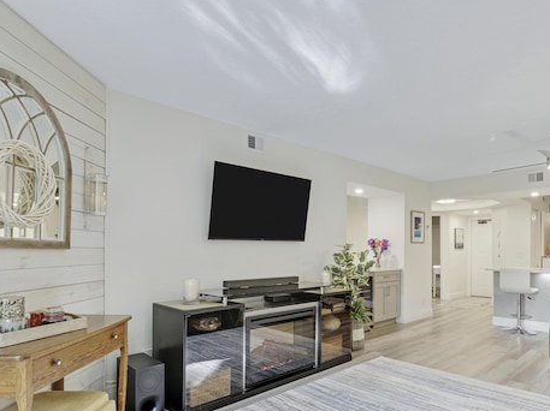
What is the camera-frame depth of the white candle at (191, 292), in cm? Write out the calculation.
Edges: (191, 278), (190, 302)
Physical size parallel to the image plane ~ 19.8 cm
Size in pixels = sqrt((191 - 190)**2 + (302 - 278)**2) = 24 px
Focal length ~ 380 px
Distance = focal length * physical size / size in pixels = 380 * 19.8 / 24 = 313.5 cm
